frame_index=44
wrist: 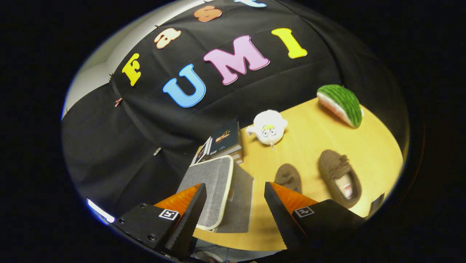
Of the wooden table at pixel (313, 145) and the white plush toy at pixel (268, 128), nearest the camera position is the wooden table.
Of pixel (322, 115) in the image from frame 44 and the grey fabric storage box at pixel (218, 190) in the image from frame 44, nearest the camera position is the grey fabric storage box at pixel (218, 190) in the image from frame 44.
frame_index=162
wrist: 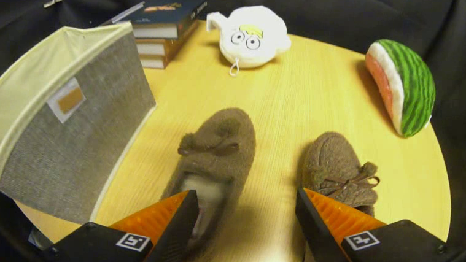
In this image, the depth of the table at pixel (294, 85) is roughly 39.3 centimeters.
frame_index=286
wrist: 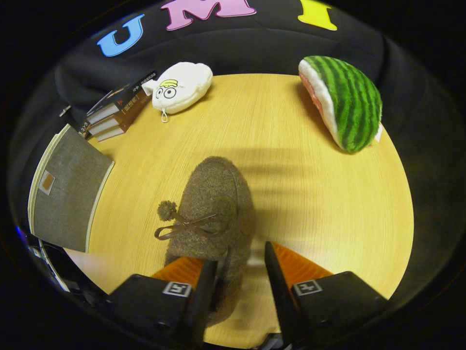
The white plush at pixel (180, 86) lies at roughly 30.4 centimeters from the camera.
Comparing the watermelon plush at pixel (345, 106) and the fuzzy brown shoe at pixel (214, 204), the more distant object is the watermelon plush.
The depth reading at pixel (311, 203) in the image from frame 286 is 19.5 centimeters.
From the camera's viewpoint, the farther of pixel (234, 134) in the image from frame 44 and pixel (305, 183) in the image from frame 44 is pixel (234, 134) in the image from frame 44.
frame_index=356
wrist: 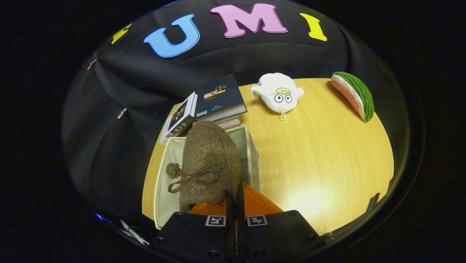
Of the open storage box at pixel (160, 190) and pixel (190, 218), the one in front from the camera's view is pixel (190, 218).
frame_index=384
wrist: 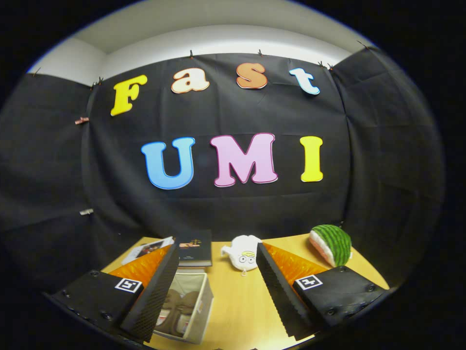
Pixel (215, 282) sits 46.2 centimeters from the camera.
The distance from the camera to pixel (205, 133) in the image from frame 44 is 99.0 centimeters.
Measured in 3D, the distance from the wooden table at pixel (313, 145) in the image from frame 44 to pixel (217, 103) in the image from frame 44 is 69.2 centimeters.
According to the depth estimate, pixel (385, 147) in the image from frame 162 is 29.7 centimeters from the camera.
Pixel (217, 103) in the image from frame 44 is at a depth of 83.0 centimeters.
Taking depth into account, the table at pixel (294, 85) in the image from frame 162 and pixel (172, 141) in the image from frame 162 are 26.9 centimeters apart.
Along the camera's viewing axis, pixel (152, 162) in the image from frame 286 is 29.1 centimeters out.
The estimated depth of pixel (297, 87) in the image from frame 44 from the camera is 71.1 centimeters.
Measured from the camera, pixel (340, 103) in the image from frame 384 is 86.2 centimeters away.
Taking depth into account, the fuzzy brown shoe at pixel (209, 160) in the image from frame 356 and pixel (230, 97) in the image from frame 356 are 29.7 centimeters apart.
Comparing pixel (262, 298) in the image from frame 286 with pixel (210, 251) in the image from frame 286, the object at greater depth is pixel (262, 298) in the image from frame 286.
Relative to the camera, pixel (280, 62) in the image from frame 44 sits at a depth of 61.2 centimeters.
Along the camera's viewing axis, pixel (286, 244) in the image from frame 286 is 17.4 centimeters out.
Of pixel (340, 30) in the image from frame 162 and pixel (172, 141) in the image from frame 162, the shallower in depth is pixel (172, 141) in the image from frame 162.
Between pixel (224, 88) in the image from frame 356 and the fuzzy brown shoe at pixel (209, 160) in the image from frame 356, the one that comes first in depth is the fuzzy brown shoe at pixel (209, 160) in the image from frame 356.
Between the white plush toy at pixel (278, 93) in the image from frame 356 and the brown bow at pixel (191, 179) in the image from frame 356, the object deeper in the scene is the white plush toy.
